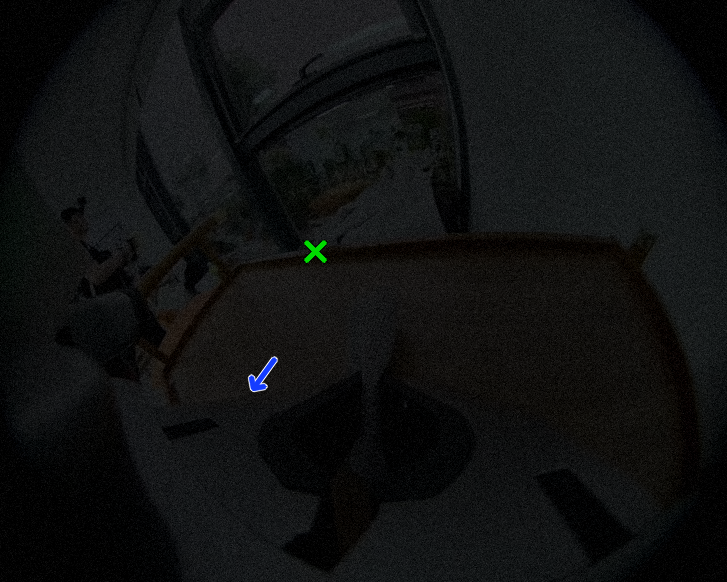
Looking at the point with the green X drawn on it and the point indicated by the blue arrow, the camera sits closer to the point indicated by the blue arrow.
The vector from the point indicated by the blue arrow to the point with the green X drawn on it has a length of 7 inches.
